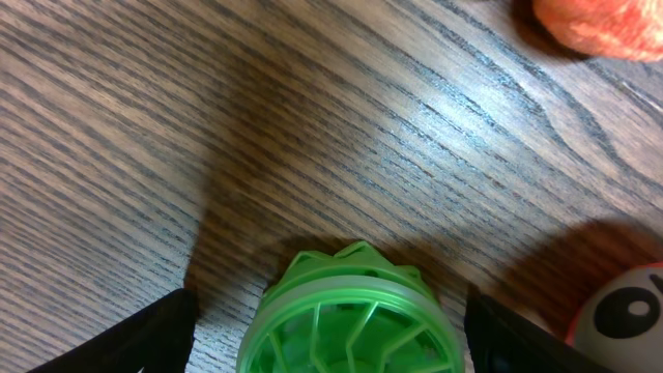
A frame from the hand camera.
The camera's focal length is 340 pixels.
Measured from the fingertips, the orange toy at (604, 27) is 87 millimetres away.
